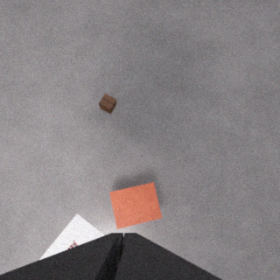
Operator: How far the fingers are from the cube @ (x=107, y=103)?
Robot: Close to 307 millimeters.
